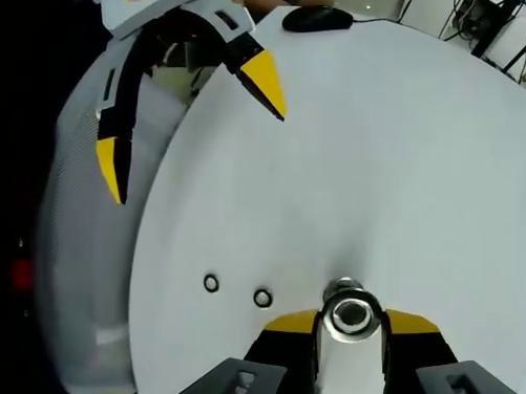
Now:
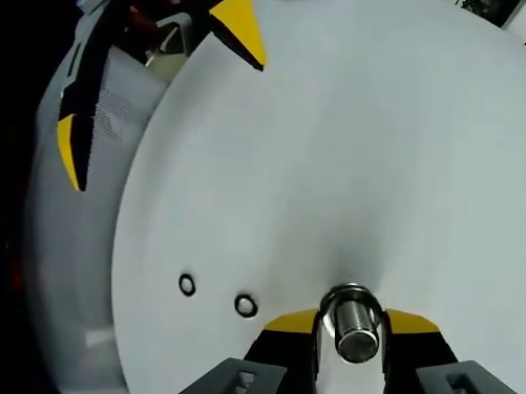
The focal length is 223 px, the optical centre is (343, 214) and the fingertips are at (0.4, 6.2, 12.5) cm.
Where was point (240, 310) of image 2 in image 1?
[258, 302]
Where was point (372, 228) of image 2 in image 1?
[368, 236]
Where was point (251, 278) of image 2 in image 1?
[266, 276]
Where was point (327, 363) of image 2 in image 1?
[325, 357]
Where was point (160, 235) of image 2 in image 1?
[183, 241]
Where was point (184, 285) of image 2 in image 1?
[208, 283]
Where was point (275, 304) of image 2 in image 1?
[288, 297]
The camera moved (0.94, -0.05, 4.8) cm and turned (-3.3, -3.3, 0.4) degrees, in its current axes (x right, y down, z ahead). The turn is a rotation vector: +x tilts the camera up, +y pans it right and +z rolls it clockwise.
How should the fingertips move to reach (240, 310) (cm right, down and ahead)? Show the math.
Match in image 1: (258, 302)
Lens distortion: too large to triangulate
Depth ≈ 14.0 cm
Right of the camera ≈ -7.5 cm
Down from the camera ≈ 7.1 cm
Offset = (right, down, depth) - fingertips = (-7.5, 7.1, 14.0) - (0.4, 6.2, 12.5) = (-7.9, 0.9, 1.5) cm
Would the fingertips close on that exact spot? no
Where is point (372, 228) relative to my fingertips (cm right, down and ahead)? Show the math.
Match in image 1: (368, 236)
Lens distortion: small
Without the rotation = (368, 236) rotated by (3.3, 3.3, -0.4) degrees = (381, 223)
Parallax in x = 381 - 372 = 9 px, too small to triangulate
Depth ≈ 15.0 cm
Right of the camera = (x - centre x) × depth / focal length = (372 - 343) × 15.0 / 223 = 2.0 cm
Down from the camera = (y - centre y) × depth / focal length = (228 - 214) × 15.0 / 223 = 0.9 cm
Offset = (right, down, depth) - fingertips = (2.0, 0.9, 15.0) - (0.4, 6.2, 12.5) = (1.6, -5.3, 2.5) cm
Would the fingertips close on that exact spot? no
